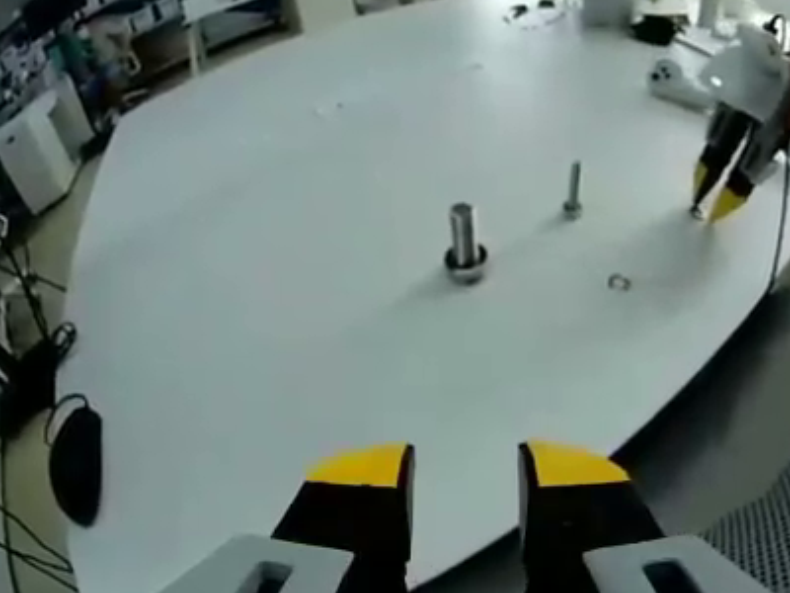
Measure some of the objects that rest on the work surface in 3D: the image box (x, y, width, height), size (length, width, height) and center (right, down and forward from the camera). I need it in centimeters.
1. large metal bolt: [444, 202, 44, 83], [3.3, 2.1, 6.7], [5.4, -3.6, 32.6] cm

